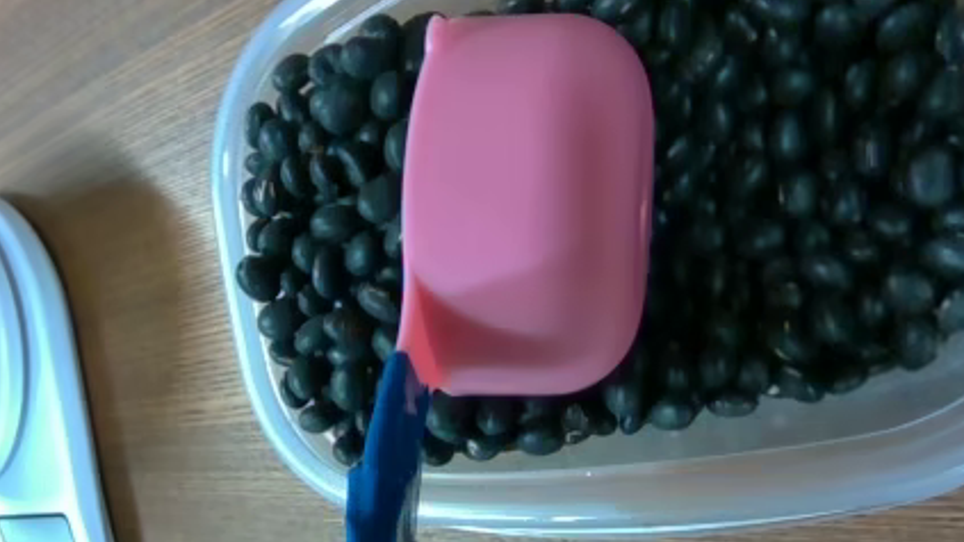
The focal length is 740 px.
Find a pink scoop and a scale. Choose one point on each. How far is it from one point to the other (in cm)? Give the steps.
Pink scoop: pixel (529, 135), depth: about 12.0 cm
Scale: pixel (14, 513), depth: about 34.8 cm
Difference in the image plane: about 22.7 cm
Depth difference = 34.8 - 12.0 = 22.8 cm
Straight-line distance = sqrt(difference in the image plane^2 + depth difference^2) = sqrt(22.7^2 + 22.8^2) = 32.2 cm
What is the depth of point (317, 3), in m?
0.152
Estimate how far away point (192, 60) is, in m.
0.279
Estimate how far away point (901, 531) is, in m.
0.167
